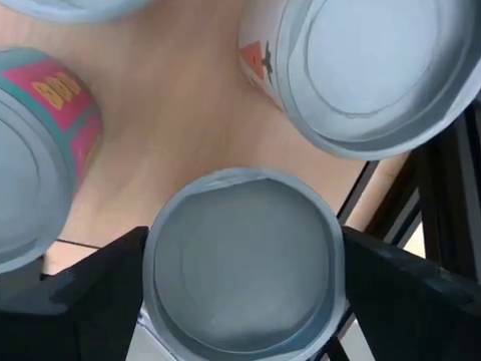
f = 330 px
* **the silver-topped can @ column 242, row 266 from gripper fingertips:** 0.010 m
